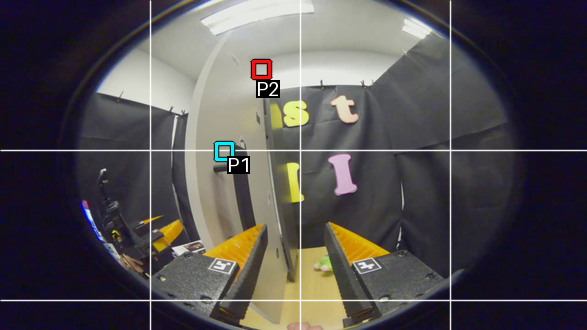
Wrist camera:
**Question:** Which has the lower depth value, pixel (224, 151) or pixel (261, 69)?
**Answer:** pixel (224, 151)

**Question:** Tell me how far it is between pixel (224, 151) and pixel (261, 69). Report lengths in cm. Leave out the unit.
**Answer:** 157.0

